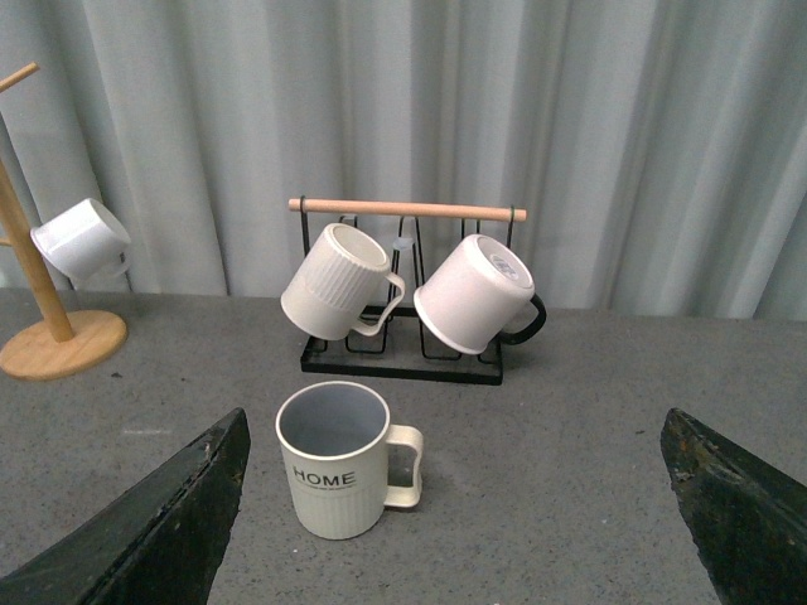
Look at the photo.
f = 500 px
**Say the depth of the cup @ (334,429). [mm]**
429mm.

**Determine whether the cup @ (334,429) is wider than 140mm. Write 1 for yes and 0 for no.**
0

